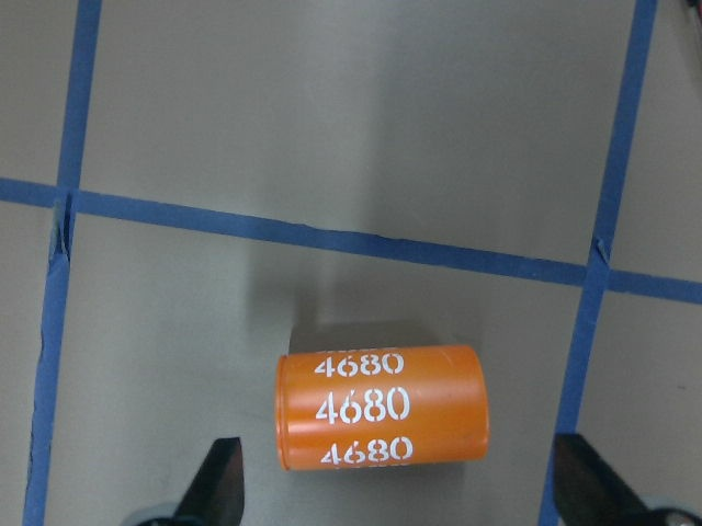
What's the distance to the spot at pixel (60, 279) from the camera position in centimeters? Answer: 22.7
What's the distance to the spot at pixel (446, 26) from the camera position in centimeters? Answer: 22.3
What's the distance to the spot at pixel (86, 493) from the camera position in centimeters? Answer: 23.5
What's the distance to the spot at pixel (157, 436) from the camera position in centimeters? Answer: 23.4
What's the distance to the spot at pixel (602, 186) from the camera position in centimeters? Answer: 23.0
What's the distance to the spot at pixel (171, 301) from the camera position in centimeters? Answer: 22.9
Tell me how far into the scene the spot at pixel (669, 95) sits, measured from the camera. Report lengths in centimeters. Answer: 22.7
